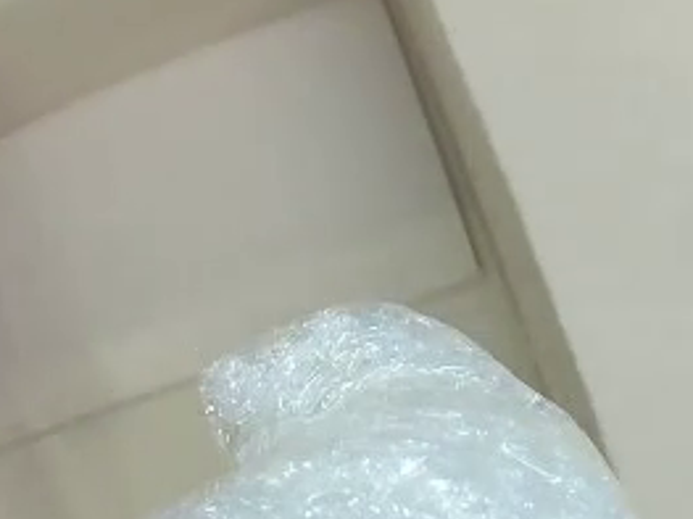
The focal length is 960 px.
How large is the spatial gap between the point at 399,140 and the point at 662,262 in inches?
5.47

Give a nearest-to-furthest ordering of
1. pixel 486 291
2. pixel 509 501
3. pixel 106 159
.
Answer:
pixel 509 501, pixel 486 291, pixel 106 159

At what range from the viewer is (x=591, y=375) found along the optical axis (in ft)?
0.831

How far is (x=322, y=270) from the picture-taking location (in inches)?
14.43

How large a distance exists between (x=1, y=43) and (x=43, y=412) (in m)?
0.151

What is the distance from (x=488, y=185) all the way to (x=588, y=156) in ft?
0.154

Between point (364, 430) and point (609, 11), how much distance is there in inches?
7.26

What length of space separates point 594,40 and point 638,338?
0.277 feet

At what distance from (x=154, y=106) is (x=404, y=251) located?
0.385 feet

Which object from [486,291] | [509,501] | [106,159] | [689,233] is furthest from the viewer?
[106,159]

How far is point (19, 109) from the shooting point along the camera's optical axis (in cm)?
37.0

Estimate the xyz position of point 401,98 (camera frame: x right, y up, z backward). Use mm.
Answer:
(21, 63, -367)

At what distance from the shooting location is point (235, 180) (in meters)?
0.374

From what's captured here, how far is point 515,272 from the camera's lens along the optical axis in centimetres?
31.8

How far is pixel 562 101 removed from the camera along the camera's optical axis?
259mm

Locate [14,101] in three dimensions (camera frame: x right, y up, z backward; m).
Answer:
(-0.131, 0.065, -0.363)

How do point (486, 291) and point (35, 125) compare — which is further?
point (35, 125)

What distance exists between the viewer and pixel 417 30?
0.323 m

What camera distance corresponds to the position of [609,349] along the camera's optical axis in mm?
253

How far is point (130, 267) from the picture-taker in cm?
37.7

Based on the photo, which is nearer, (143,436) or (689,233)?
(689,233)

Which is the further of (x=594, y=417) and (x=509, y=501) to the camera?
(x=594, y=417)

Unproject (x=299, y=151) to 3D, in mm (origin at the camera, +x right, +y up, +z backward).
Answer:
(-19, 42, -371)
